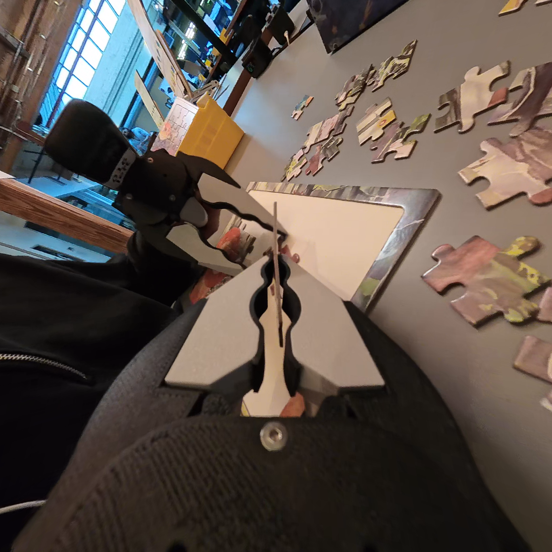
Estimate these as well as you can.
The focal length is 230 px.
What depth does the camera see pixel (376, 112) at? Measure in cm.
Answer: about 20.4 centimetres
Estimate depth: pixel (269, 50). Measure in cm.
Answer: about 60.1 centimetres
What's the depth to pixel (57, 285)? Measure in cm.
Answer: about 26.4 centimetres
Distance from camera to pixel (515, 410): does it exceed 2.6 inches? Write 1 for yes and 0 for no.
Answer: 1
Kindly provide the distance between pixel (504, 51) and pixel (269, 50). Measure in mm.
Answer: about 665 millimetres
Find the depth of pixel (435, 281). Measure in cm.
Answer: about 11.8 centimetres
